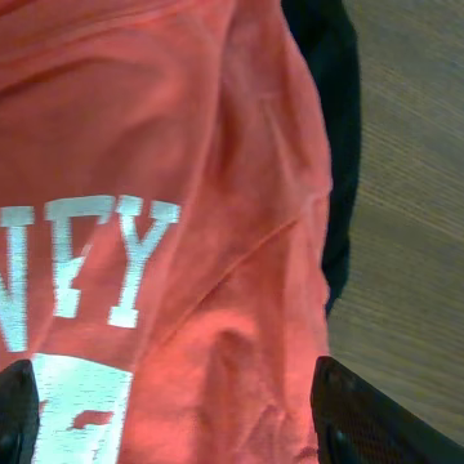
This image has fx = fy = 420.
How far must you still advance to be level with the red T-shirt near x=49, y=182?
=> Approximately 4.8 cm.
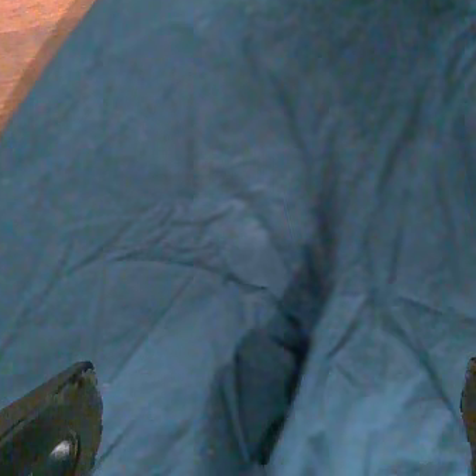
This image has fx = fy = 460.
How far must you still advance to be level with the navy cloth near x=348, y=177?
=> Approximately 23.5 cm.
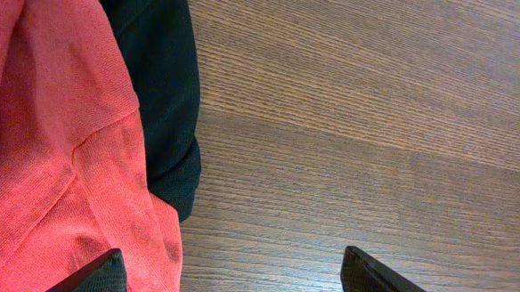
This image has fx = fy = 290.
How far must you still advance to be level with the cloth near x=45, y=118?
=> Approximately 4.8 cm.
